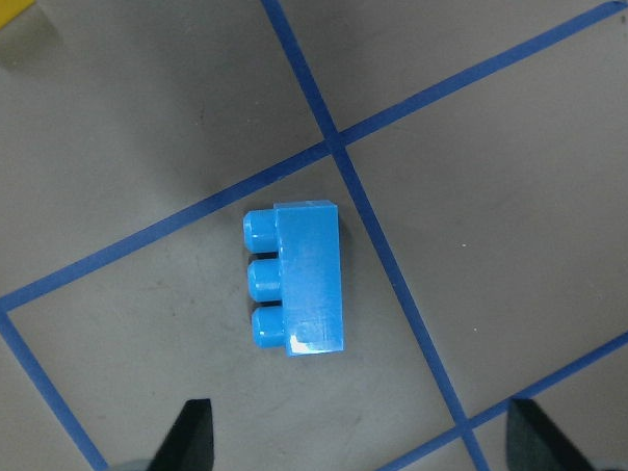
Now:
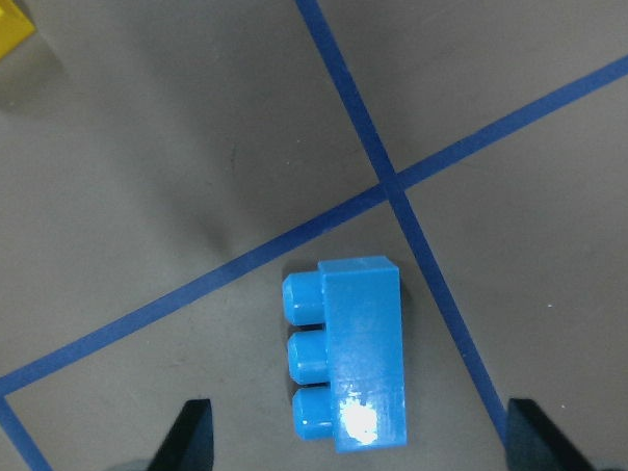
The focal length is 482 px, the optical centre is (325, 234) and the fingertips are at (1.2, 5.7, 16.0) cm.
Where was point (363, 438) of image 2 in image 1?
[308, 346]
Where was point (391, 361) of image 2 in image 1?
[331, 282]
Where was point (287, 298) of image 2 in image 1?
[247, 231]
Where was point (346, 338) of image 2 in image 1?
[295, 263]
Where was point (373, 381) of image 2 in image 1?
[317, 298]
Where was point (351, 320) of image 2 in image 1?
[299, 248]
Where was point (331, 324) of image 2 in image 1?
[282, 252]
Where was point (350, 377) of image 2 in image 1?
[298, 296]
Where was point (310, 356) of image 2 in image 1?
[266, 278]
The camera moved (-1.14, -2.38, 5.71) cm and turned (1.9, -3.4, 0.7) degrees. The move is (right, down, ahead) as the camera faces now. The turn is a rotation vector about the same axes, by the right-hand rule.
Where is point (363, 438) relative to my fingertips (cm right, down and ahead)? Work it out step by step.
Same point in image 1: (308, 346)
Lens distortion: small
Without the rotation = (308, 346) rotated by (-1.9, 3.4, -0.7) degrees = (338, 363)
Parallax in y = 363 − 438 = -75 px
Pixels from centre = 363 − 234 = 129 px
Depth = (focal length × move down − pixels from centre × move ahead) / parallax = (482 × (-2.38) − 129 × 5.71) / (-75) = (-1147.16 − 736.59) / (-75) = -1883.75 / (-75) = 25.1 cm
Right of the camera = (x − centre x) × depth / focal length = (363 − 325) × 25.1 / 482 = 2.0 cm
Down from the camera = (y − centre y) × depth / focal length = (438 − 234) × 25.1 / 482 = 10.6 cm
From the fingertips = (right, down, depth) − fingertips = (2.0, 10.6, 25.1) − (1.2, 5.7, 16.0) = (0.8, 4.9, 9.1) cm
Between the fingers? no
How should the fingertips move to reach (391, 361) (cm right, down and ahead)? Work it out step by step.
Same point in image 1: (331, 282)
Lens distortion: small
Without the rotation = (331, 282) rotated by (-1.9, 3.4, -0.7) degrees = (360, 298)
Parallax in y = 298 − 361 = -63 px
Pixels from centre = 298 − 234 = 64 px
Depth = (focal length × move down − pixels from centre × move ahead) / parallax = (482 × (-2.38) − 64 × 5.71) / (-63) = (-1147.16 − 365.44) / (-63) = -1512.6 / (-63) = 24.0 cm
Right of the camera = (x − centre x) × depth / focal length = (391 − 325) × 24.0 / 482 = 3.3 cm
Down from the camera = (y − centre y) × depth / focal length = (361 − 234) × 24.0 / 482 = 6.3 cm
From the fingertips = (right, down, depth) − fingertips = (3.3, 6.3, 24.0) − (1.2, 5.7, 16.0) = (2.1, 0.6, 8.0) cm
Between the fingers? no
